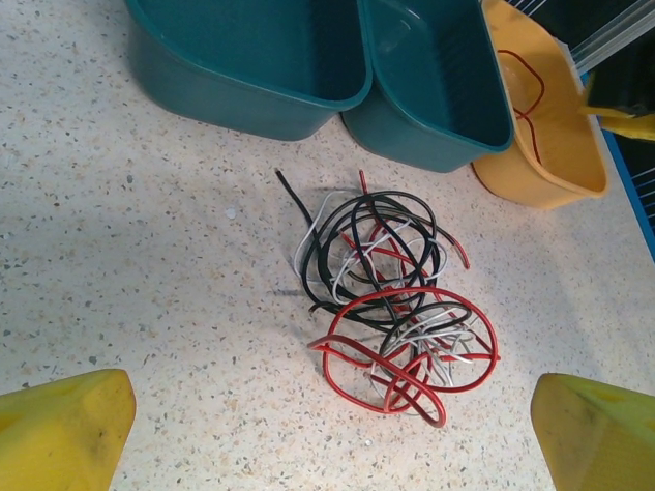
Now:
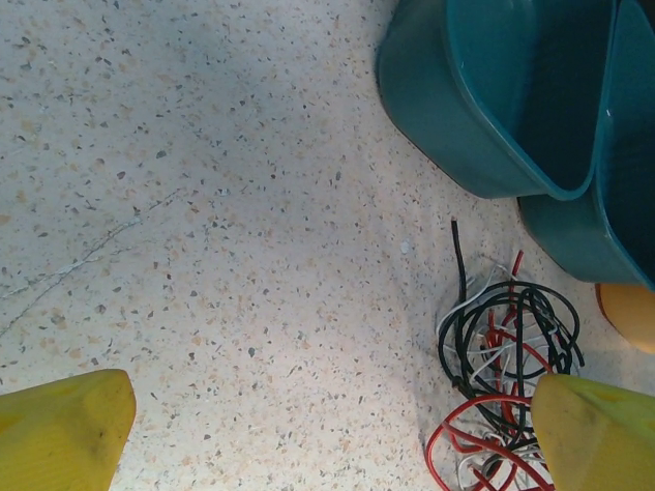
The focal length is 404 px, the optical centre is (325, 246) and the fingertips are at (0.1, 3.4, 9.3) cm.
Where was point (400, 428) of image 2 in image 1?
[291, 370]
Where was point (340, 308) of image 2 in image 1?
[178, 289]
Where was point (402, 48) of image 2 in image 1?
[136, 47]
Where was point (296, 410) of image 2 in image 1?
[164, 393]
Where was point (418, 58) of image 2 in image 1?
[140, 49]
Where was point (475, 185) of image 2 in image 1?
[281, 133]
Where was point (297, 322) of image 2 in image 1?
[134, 318]
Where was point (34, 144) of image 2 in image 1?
out of view
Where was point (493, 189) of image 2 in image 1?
[295, 128]
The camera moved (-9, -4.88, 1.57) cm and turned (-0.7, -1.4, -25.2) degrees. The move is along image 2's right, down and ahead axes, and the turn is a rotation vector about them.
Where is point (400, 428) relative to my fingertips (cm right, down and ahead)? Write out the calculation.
Same point in image 1: (291, 370)
Lens distortion: small
With the camera's turn undone = (291, 370) rotated by (0.7, 1.4, 25.2) degrees = (253, 340)
Parallax in x = 253 - 400 = -147 px
Pixels from centre = 253 - 325 = -72 px
Depth = (focal length * move right - pixels from centre * move ahead) / parallax = (404 * (-9) - (-72) * 1.57) / (-147) = (-3636 - (-113.04)) / (-147) = -3522.96 / (-147) = 24.0 cm
Right of the camera = (x - centre x) * depth / focal length = (400 - 325) * 24.0 / 404 = 4.5 cm
Down from the camera = (y - centre y) * depth / focal length = (428 - 246) * 24.0 / 404 = 10.8 cm
From the fingertips = (right, down, depth) - fingertips = (4.5, 10.8, 24.0) - (0.1, 3.4, 9.3) = (4.4, 7.4, 14.7) cm
Would the fingertips close on that exact spot? no
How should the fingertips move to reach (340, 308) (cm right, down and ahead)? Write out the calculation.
Same point in image 1: (178, 289)
Lens distortion: small
With the camera's turn undone = (178, 289) rotated by (0.7, 1.4, 25.2) degrees = (186, 220)
Parallax in x = 186 - 340 = -154 px
Pixels from centre = 186 - 325 = -139 px
Depth = (focal length * move right - pixels from centre * move ahead) / parallax = (404 * (-9) - (-139) * 1.57) / (-154) = (-3636 - (-218.23)) / (-154) = -3417.77 / (-154) = 22.2 cm
Right of the camera = (x - centre x) * depth / focal length = (340 - 325) * 22.2 / 404 = 0.8 cm
Down from the camera = (y - centre y) * depth / focal length = (308 - 246) * 22.2 / 404 = 3.4 cm
From the fingertips = (right, down, depth) - fingertips = (0.8, 3.4, 22.2) - (0.1, 3.4, 9.3) = (0.7, 0.0, 12.9) cm
Would the fingertips close on that exact spot? no
